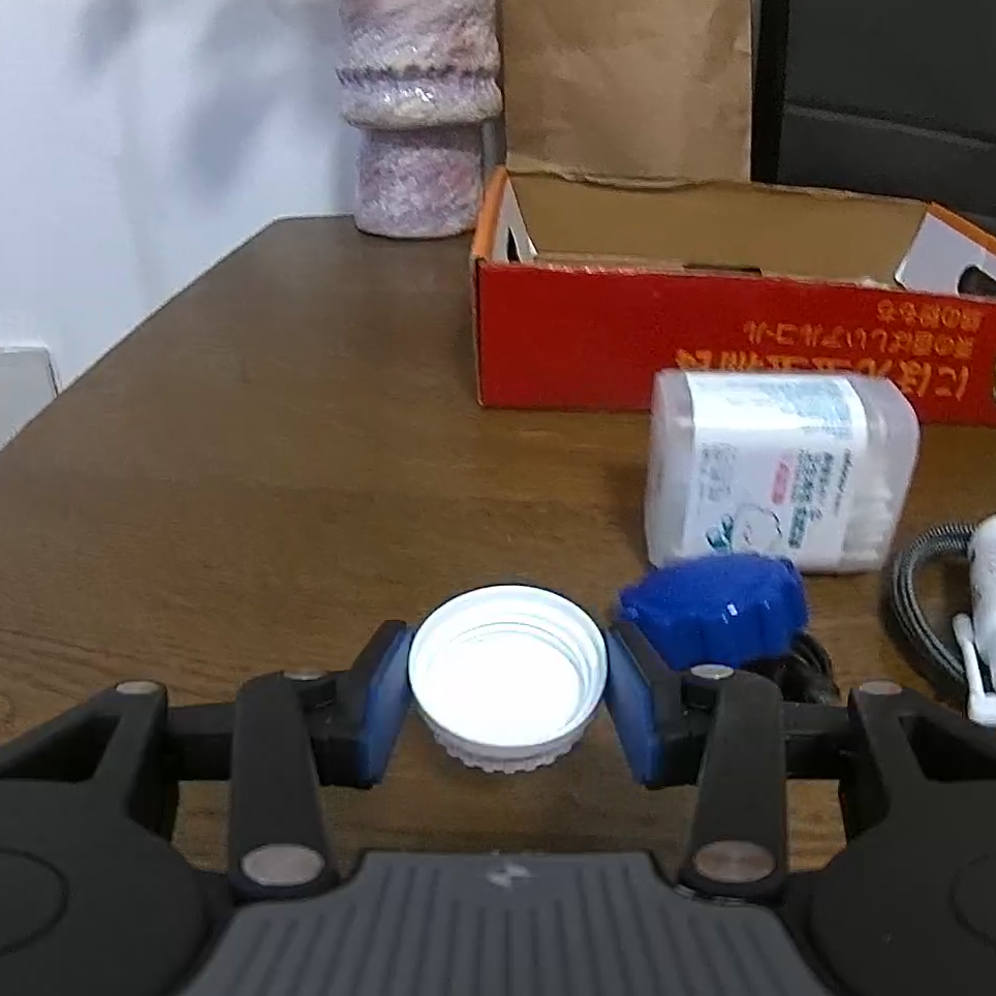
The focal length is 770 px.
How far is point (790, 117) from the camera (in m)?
0.53
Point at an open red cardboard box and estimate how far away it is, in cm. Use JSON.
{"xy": [773, 349], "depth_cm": 33.6}
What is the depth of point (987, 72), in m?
0.48
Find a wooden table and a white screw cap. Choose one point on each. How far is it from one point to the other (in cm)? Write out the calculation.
Wooden table: pixel (206, 432), depth ≈ 34.3 cm
White screw cap: pixel (508, 668), depth ≈ 13.0 cm
Difference in the image plane ≈ 15.0 cm
Depth difference = 34.3 - 13.0 = 21.3 cm
Straight-line distance = √(difference in the image plane² + depth difference²) = √(15.0² + 21.3²) = 26.1 cm
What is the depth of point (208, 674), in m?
0.22
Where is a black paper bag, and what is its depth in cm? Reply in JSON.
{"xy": [913, 51], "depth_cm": 49.0}
